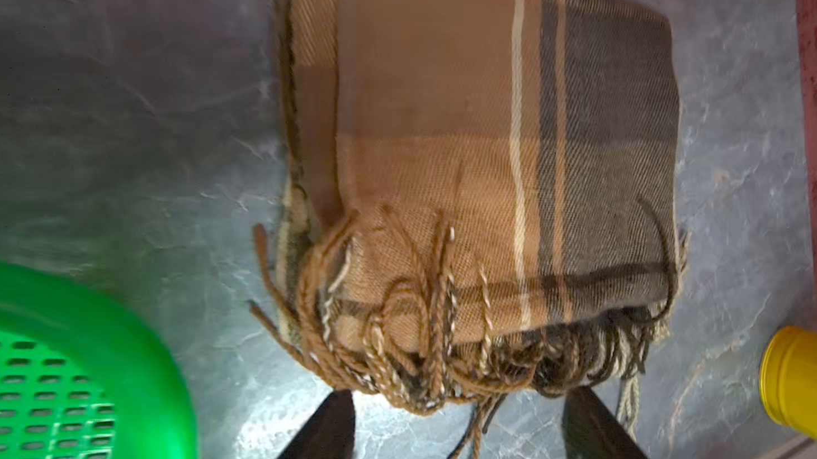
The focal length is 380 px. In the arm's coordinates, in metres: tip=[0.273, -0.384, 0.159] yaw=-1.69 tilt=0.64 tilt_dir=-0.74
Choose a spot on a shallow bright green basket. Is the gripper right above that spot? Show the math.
Shallow bright green basket: at (62, 417)
Spot straight below the gripper: (380, 308)
Gap right in the image: about -0.135 m
Gap up in the image: about -0.040 m
Image right, in the arm's axes = (cos(yaw), sin(yaw)) = (cos(-1.69), sin(-1.69)) = (-0.119, -0.993)
Image up, in the arm's axes = (-sin(yaw), cos(yaw)) = (0.993, -0.119)
Move = gap right * image right + gap up * image up = -0.135 * (-0.119, -0.993) + (-0.040) * (0.993, -0.119) = (-0.024, 0.139) m
Goal = tip + move = (0.273, -0.384) + (-0.024, 0.139) = (0.249, -0.245) m
Distance to move = sqrt((-0.024)^2 + 0.139^2) = 0.141 m
Lined up (within 0.02 m)? 0.141 >= 0.02, so no
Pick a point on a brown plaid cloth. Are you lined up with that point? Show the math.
Brown plaid cloth: at (480, 99)
Spot straight below the gripper: (380, 308)
Gap right in the image: about 0.062 m
Gap up in the image: about 0.108 m
Image right, in the arm's axes = (cos(yaw), sin(yaw)) = (cos(-1.69), sin(-1.69)) = (-0.119, -0.993)
Image up, in the arm's axes = (-sin(yaw), cos(yaw)) = (0.993, -0.119)
Move = gap right * image right + gap up * image up = 0.062 * (-0.119, -0.993) + 0.108 * (0.993, -0.119) = (0.100, -0.074) m
Goal = tip + move = (0.273, -0.384) + (0.100, -0.074) = (0.373, -0.458) m
Distance to move = sqrt(0.100^2 + (-0.074)^2) = 0.124 m
Lined up (within 0.02 m)? 0.124 >= 0.02, so no
